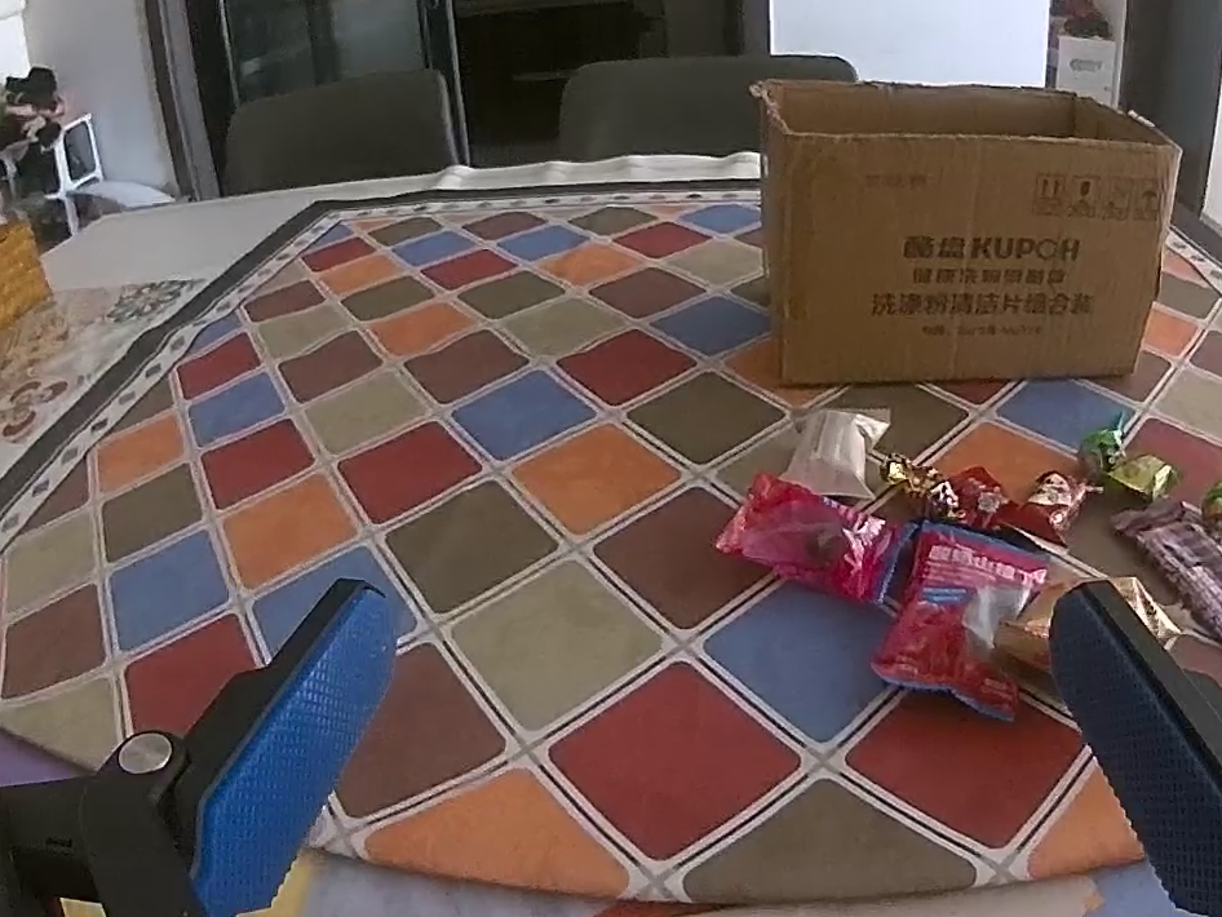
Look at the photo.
**Does the red snack packet at x=828, y=545 sit sideways between the purple-brown bar packet at x=1200, y=568 and the image's right edge?**
no

**If the purple-brown bar packet at x=1200, y=568 and the red snack packet at x=828, y=545 were swept leftward together in the camera's view, which of the red snack packet at x=828, y=545 or the purple-brown bar packet at x=1200, y=568 would be at the back, liable to be bumped from behind?**
the purple-brown bar packet

